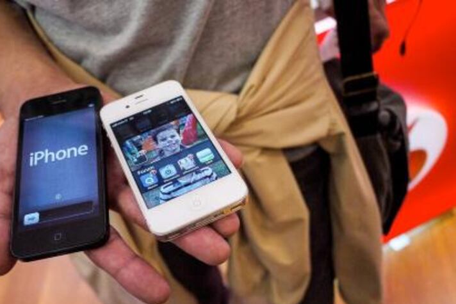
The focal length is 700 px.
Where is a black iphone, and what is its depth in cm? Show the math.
Pixel: (59, 176)
Opposite edges: (52, 255), (66, 91)
Size in pixels = √((66 − 52)² + (255 − 91)²) = 165 px
Actual size ≈ 11.6 cm
Distance = focal length × actual size / size in pixels = 700 × 11.6 / 165 = 49.2 cm
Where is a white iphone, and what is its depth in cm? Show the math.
Pixel: (172, 160)
Opposite edges: (130, 95), (211, 221)
Size in pixels = √((211 − 130)² + (221 − 95)²) = 150 px
Actual size ≈ 10.6 cm
Distance = focal length × actual size / size in pixels = 700 × 10.6 / 150 = 49.5 cm
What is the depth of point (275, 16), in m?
0.530
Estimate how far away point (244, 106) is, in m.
0.525
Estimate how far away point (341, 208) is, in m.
0.600
